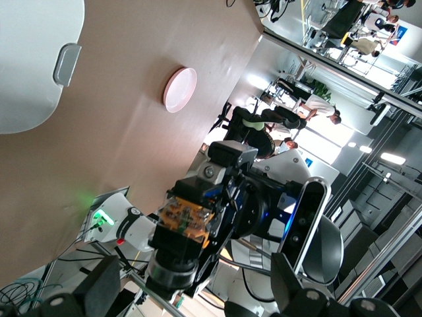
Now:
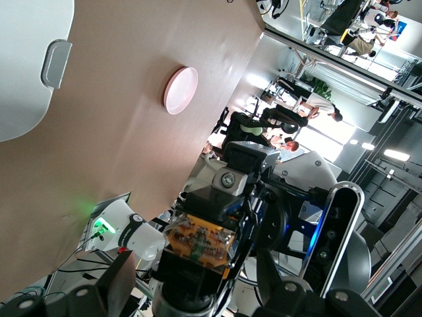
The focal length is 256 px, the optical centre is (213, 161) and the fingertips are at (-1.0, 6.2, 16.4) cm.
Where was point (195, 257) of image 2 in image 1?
[181, 230]
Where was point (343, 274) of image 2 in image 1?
[317, 259]
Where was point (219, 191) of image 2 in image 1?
[202, 180]
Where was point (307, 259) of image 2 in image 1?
[282, 242]
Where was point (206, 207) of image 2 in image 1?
[190, 191]
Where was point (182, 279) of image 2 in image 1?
[171, 247]
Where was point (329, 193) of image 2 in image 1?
[302, 186]
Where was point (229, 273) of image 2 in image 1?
[209, 245]
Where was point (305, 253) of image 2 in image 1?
[281, 237]
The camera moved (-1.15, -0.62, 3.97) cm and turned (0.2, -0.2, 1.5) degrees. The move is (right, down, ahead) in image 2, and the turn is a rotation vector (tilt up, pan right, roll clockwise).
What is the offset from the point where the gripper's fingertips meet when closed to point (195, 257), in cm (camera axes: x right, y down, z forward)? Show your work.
Match in image 1: (181, 230)
Lens distortion: small
With the camera's turn undone = (181, 230) rotated by (-0.2, 0.2, -1.5) degrees = (184, 232)
Parallax in y = 232 - 257 = -25 px
Pixels from centre = 232 - 161 = 71 px
Depth = (focal length × move down - pixels from centre × move ahead) / parallax = (256 × (-0.62) - 71 × 3.97) / (-25) = (-158.72 - 281.87) / (-25) = -440.59 / (-25) = 17.6 cm
Right of the camera = (x - centre x) × depth / focal length = (195 - 213) × 17.6 / 256 = -1.2 cm
Down from the camera = (y - centre y) × depth / focal length = (257 - 161) × 17.6 / 256 = 6.6 cm
Offset = (right, down, depth) - fingertips = (-1.2, 6.6, 17.6) - (-1.0, 6.2, 16.4) = (-0.2, 0.4, 1.2) cm
Would the fingertips close on that exact spot? maybe
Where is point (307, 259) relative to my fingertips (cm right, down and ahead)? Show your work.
Match in image 1: (282, 242)
Lens distortion: small
With the camera's turn undone = (282, 242) rotated by (-0.2, 0.2, -1.5) degrees = (285, 241)
Parallax in x = 285 - 307 = -22 px
Pixels from centre = 285 - 213 = 72 px
Depth = (focal length × move right - pixels from centre × move ahead) / parallax = (256 × (-1.15) - 72 × 3.97) / (-22) = (-294.4 - 285.84) / (-22) = -580.24 / (-22) = 26.4 cm
Right of the camera = (x - centre x) × depth / focal length = (307 - 213) × 26.4 / 256 = 9.7 cm
Down from the camera = (y - centre y) × depth / focal length = (259 - 161) × 26.4 / 256 = 10.1 cm
Offset = (right, down, depth) - fingertips = (9.7, 10.1, 26.4) - (-1.0, 6.2, 16.4) = (10.7, 3.9, 10.0) cm
Would the fingertips close on that exact spot? no
